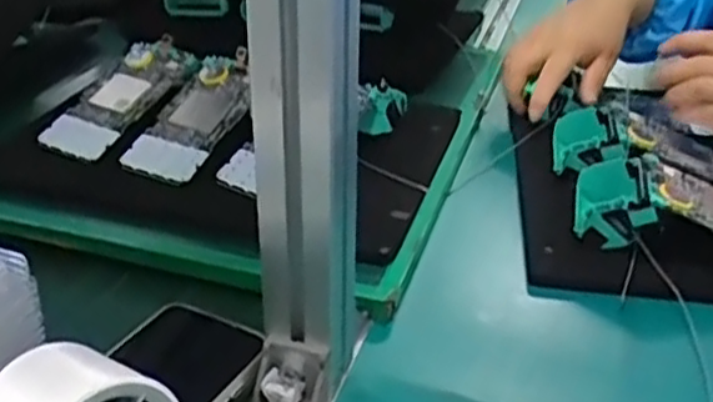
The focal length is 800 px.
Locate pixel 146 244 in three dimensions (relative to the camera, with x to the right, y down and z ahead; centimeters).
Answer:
(-14.4, 3.0, 55.1)

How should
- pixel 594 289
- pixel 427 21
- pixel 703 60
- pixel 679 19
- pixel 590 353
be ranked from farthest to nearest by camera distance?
1. pixel 427 21
2. pixel 679 19
3. pixel 703 60
4. pixel 594 289
5. pixel 590 353

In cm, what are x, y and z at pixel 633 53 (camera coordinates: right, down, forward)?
(25.3, -13.5, 73.5)

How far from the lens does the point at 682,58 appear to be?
0.644 m

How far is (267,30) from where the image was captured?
0.347m

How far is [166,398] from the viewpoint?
0.304m

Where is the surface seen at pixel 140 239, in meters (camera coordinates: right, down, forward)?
(-0.149, 0.026, 0.553)

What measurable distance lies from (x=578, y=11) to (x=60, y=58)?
1.773ft

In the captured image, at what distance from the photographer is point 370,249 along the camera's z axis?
53.5cm

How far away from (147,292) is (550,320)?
0.270 metres

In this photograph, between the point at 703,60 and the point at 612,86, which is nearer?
the point at 703,60

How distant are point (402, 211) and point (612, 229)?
144 millimetres

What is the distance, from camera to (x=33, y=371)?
1.056ft

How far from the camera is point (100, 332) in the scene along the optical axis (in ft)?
1.788

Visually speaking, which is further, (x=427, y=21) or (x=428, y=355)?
(x=427, y=21)

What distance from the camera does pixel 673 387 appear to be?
45.8 cm

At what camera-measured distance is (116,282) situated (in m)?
0.551

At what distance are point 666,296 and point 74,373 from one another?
0.378 meters

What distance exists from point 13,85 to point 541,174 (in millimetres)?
565

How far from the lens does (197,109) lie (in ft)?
2.117

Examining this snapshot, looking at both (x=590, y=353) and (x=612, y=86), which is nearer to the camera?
(x=590, y=353)

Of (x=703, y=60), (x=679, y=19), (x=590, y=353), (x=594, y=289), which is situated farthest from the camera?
(x=679, y=19)

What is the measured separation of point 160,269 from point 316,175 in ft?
0.691
